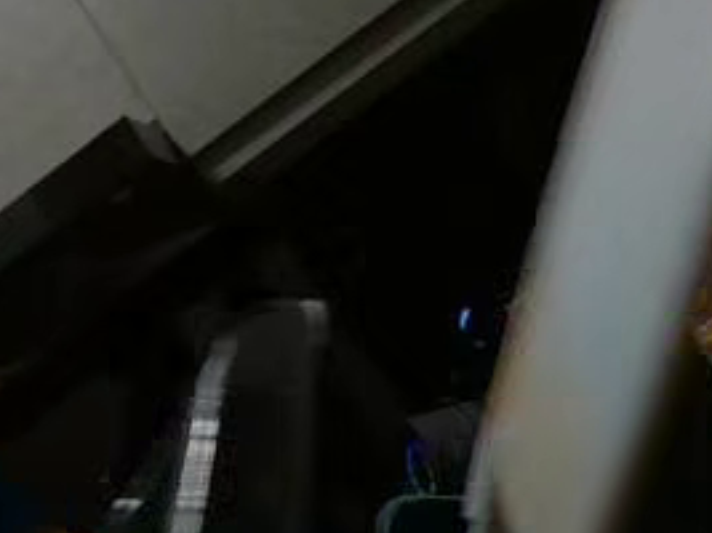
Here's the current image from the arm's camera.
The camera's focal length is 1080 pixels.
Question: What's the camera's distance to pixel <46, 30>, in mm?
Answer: Close to 1384 mm.

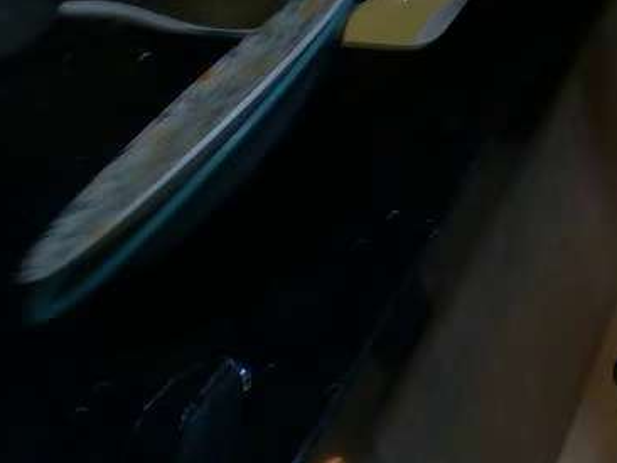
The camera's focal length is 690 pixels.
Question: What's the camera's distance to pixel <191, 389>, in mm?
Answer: Close to 94 mm.

